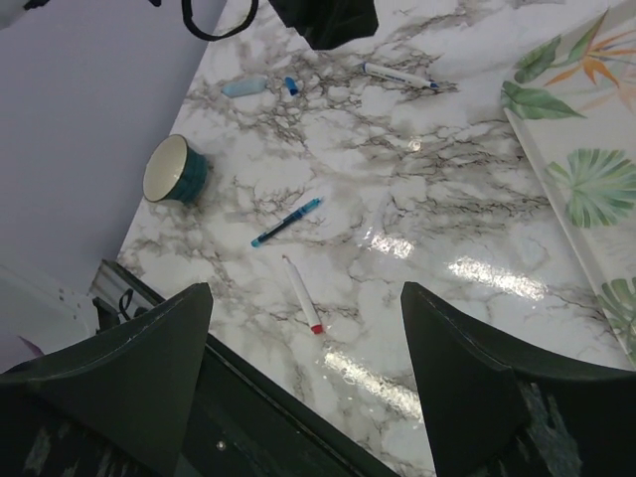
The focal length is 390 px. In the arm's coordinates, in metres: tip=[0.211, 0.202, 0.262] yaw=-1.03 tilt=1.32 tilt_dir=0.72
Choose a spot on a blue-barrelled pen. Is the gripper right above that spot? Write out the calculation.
Blue-barrelled pen: pixel (312, 204)
Where the gripper would land: (477, 349)
Gap right in the picture ≈ -0.166 m
Gap up in the picture ≈ 0.188 m
Picture right, in the arm's axes = (cos(yaw), sin(yaw)) = (cos(-1.03), sin(-1.03)) = (0.515, -0.857)
Picture up, in the arm's axes = (-sin(yaw), cos(yaw)) = (0.857, 0.515)
Move = gap right × picture right + gap up × picture up = -0.166 × (0.515, -0.857) + 0.188 × (0.857, 0.515) = (0.076, 0.239) m
Goal = tip + move = (0.211, 0.202) + (0.076, 0.239) = (0.287, 0.441) m
Length of the move = √(0.076² + 0.239²) = 0.251 m
Lined up (within 0.02 m)? 0.251 ≥ 0.02, so no
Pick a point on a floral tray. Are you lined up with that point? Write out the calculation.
Floral tray: pixel (568, 94)
Where the gripper would land: (477, 349)
Gap right in the picture ≈ 0.117 m
Gap up in the picture ≈ 0.211 m
Picture right, in the arm's axes = (cos(yaw), sin(yaw)) = (cos(-1.03), sin(-1.03)) = (0.515, -0.857)
Picture up, in the arm's axes = (-sin(yaw), cos(yaw)) = (0.857, 0.515)
Move = gap right × picture right + gap up × picture up = 0.117 × (0.515, -0.857) + 0.211 × (0.857, 0.515) = (0.241, 0.008) m
Goal = tip + move = (0.211, 0.202) + (0.241, 0.008) = (0.452, 0.210) m
Length of the move = √(0.241² + 0.008²) = 0.241 m
Lined up (within 0.02 m)? 0.241 ≥ 0.02, so no
